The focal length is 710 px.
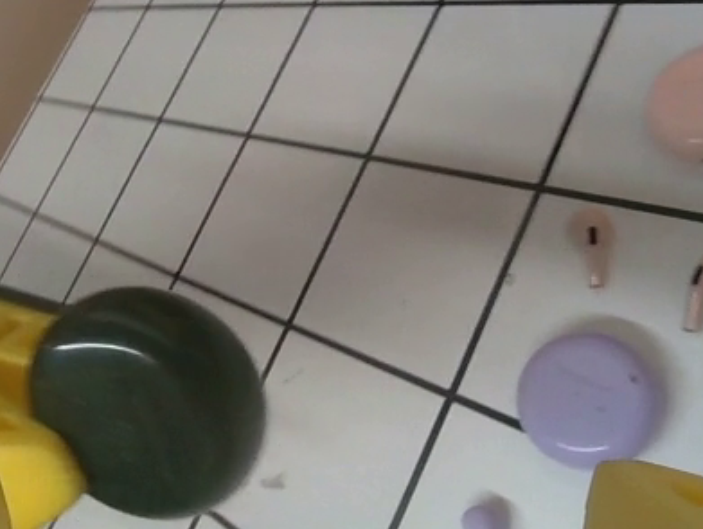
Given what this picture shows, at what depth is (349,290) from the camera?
14.11 inches

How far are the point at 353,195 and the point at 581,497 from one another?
0.609 ft

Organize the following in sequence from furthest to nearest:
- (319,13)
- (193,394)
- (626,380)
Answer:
1. (319,13)
2. (626,380)
3. (193,394)

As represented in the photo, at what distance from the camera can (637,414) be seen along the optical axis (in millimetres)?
251

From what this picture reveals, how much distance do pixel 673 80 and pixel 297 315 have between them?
0.201 metres

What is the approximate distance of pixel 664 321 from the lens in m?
0.276

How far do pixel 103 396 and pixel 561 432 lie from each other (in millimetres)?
184

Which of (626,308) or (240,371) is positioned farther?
(626,308)

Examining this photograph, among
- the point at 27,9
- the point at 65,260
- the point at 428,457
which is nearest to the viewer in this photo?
the point at 428,457

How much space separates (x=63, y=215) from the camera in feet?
1.742

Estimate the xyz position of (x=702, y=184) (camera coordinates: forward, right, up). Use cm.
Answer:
(28.8, 13.6, 3.1)

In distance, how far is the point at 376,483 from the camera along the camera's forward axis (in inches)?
12.23

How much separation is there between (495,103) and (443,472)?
6.99 inches

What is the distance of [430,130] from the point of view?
1.217 ft

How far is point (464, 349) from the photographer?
31.3 cm

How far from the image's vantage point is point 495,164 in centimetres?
34.2

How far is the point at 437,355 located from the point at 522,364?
0.125 ft

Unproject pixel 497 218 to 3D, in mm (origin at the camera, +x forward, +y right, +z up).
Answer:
(330, 66, 21)

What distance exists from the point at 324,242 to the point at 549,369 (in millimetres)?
147

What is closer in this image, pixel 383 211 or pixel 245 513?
pixel 245 513

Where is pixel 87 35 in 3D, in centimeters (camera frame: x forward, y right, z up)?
(63.2, -24.5, 21.3)

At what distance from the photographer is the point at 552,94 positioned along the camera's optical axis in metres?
0.340
